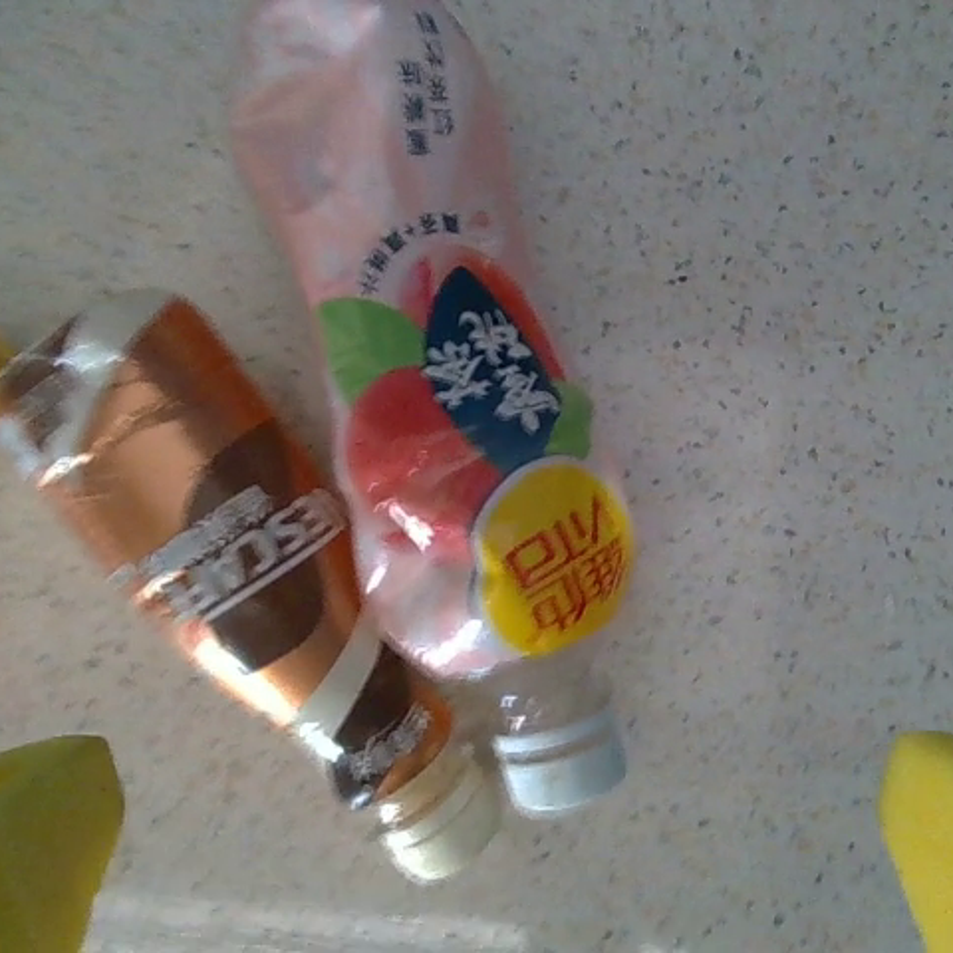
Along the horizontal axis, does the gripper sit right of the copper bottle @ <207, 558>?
Yes.
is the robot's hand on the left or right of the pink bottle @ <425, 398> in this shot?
Right.
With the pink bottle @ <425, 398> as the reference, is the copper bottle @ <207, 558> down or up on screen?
Down.
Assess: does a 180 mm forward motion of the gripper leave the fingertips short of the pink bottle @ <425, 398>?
No.
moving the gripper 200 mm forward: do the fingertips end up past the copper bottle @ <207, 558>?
Yes.
